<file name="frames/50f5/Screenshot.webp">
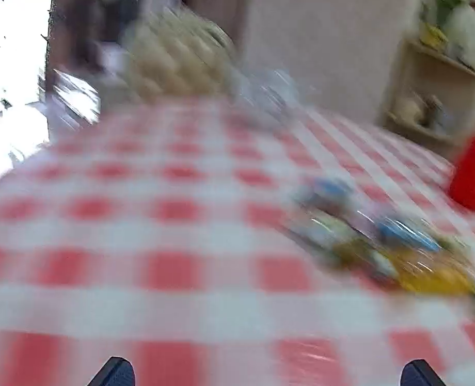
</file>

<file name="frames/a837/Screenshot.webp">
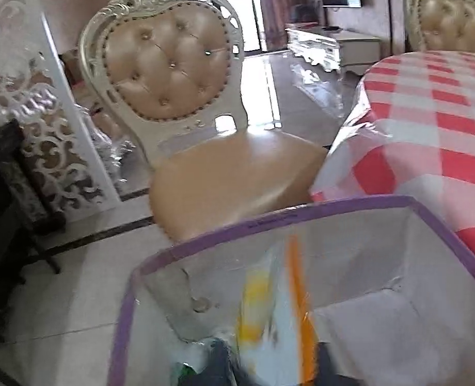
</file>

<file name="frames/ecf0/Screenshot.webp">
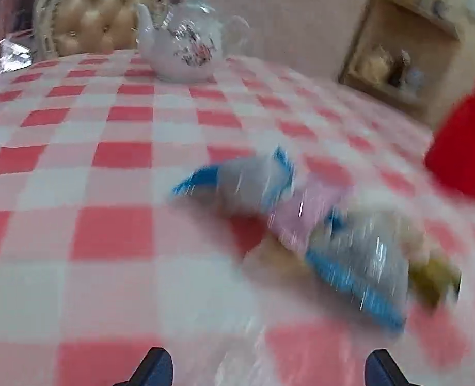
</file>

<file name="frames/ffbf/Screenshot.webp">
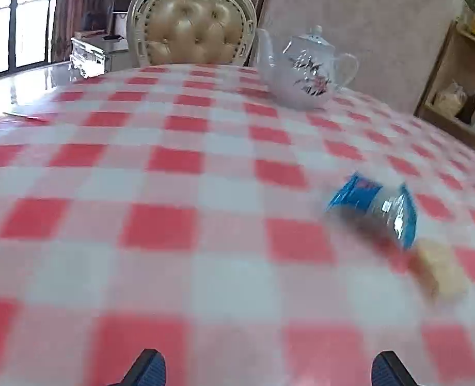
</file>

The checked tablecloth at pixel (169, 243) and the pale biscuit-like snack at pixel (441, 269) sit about 0.24 metres from each other.
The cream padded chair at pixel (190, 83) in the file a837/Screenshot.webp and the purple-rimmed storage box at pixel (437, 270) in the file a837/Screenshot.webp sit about 0.95 metres from each other.
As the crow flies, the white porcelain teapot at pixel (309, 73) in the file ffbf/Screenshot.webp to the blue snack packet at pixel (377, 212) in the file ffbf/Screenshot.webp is 0.38 metres.
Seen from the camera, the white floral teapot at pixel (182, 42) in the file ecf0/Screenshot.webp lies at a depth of 0.50 metres.
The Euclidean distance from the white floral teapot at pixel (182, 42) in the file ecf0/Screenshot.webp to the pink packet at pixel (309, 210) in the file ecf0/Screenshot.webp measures 0.43 metres.
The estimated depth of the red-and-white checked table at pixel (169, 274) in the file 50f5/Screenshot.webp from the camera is 0.29 metres.
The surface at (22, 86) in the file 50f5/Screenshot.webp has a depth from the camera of 3.80 metres.
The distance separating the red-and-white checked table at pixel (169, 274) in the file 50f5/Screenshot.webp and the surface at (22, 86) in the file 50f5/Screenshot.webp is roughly 5.05 metres.
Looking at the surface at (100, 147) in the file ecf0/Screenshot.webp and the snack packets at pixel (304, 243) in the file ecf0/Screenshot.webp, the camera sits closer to the snack packets at pixel (304, 243) in the file ecf0/Screenshot.webp.
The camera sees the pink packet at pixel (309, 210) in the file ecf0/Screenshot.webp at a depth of 0.21 metres.
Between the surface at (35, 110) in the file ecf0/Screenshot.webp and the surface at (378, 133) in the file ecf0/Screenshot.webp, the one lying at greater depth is the surface at (378, 133) in the file ecf0/Screenshot.webp.
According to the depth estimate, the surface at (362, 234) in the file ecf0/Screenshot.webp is 0.20 metres from the camera.
